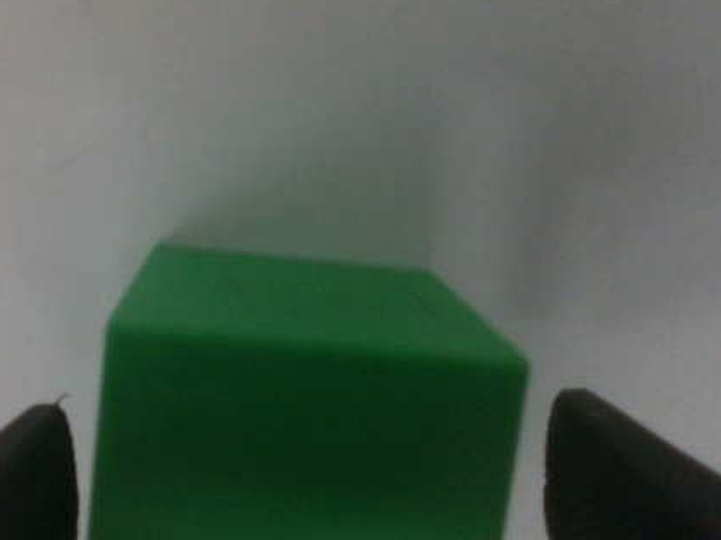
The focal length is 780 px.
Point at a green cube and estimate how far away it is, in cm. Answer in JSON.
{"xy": [310, 413], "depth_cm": 10.0}
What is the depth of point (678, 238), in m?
0.144
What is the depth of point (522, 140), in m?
0.140
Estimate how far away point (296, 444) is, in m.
0.100
